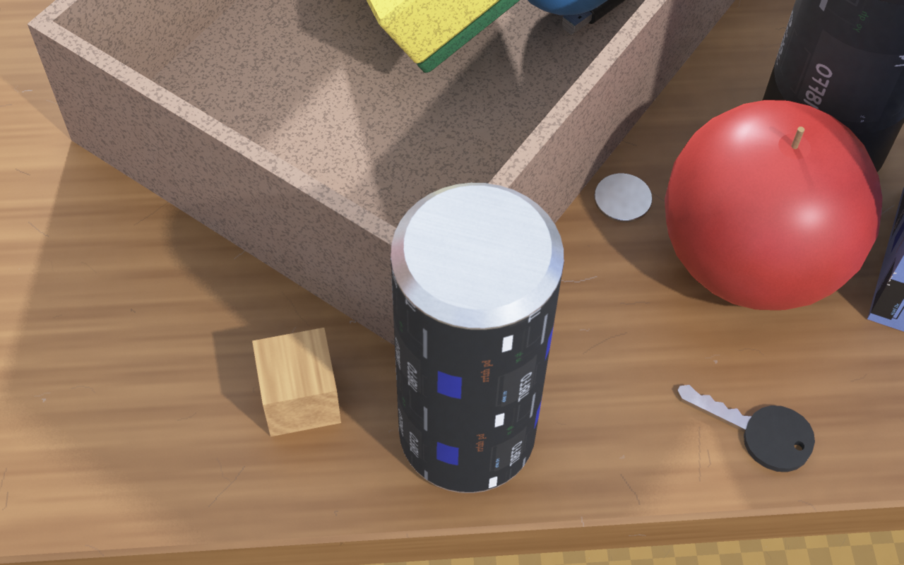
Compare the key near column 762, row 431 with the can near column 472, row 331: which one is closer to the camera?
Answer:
can
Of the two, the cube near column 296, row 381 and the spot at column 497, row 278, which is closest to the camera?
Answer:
spot at column 497, row 278
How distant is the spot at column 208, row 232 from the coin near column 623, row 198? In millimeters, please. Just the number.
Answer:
180
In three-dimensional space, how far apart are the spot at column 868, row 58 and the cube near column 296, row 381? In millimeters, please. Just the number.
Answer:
251
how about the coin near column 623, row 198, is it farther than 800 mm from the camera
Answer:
no
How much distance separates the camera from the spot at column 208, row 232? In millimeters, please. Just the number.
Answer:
557
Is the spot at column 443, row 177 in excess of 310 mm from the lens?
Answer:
yes
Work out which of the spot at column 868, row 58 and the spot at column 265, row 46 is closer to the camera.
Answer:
spot at column 868, row 58
